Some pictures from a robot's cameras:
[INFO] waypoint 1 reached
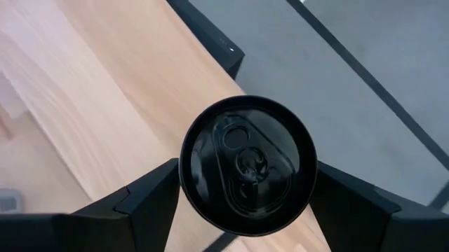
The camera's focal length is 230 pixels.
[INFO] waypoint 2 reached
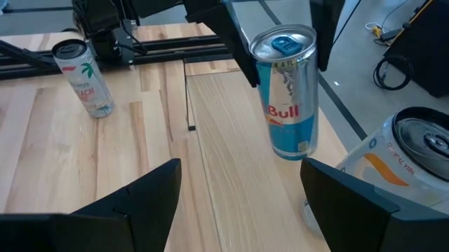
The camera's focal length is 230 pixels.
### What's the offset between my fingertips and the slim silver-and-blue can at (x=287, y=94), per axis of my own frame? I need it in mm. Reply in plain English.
Using the gripper's own axes, the move from the fingertips to the slim silver-and-blue can at (x=287, y=94) is 44 mm to the right, 15 mm up and 90 mm forward.

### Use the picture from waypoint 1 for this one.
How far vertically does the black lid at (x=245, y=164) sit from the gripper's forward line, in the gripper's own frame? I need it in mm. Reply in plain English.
According to the wrist camera, the black lid at (x=245, y=164) sits relative to the claw's center line at 11 mm up.

